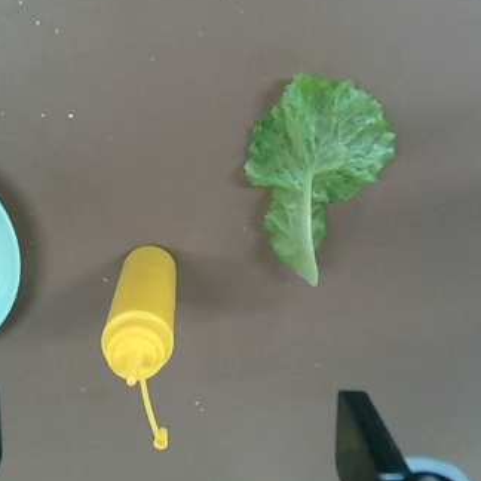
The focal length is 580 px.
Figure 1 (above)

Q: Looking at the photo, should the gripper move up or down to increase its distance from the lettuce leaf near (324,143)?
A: Down.
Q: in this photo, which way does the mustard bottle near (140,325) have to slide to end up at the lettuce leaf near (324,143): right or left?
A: Right.
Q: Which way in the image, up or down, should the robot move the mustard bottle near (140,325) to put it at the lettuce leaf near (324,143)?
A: Up.
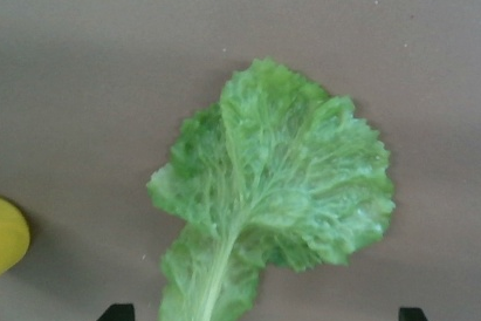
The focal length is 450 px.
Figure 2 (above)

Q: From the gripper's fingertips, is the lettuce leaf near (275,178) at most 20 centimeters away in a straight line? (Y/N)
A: Y.
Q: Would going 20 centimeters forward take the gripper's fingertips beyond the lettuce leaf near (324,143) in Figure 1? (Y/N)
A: N.
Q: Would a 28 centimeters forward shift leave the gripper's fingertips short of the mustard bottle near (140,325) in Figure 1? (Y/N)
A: N.
